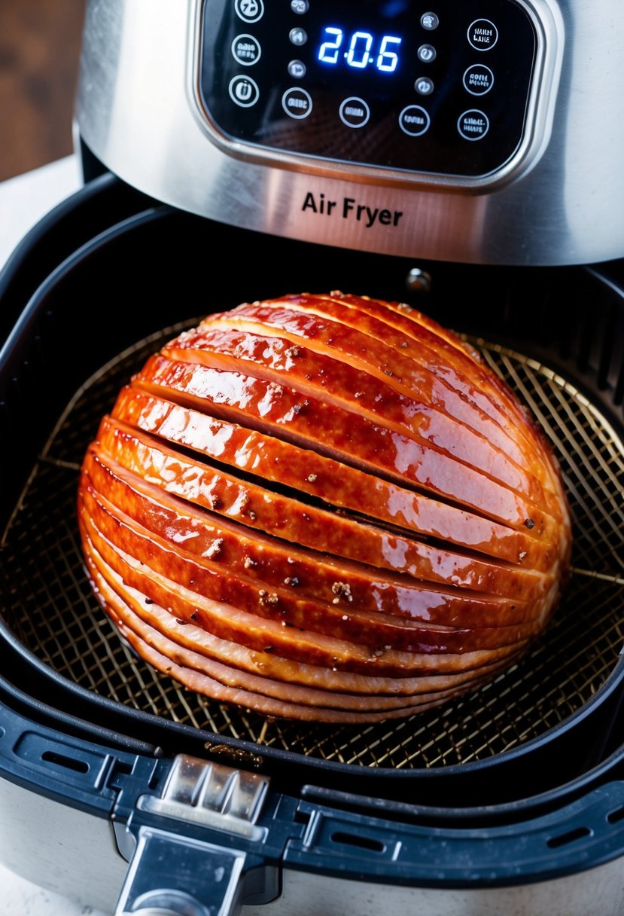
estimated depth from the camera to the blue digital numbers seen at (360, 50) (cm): 63
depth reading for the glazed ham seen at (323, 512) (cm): 59
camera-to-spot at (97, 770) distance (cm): 55
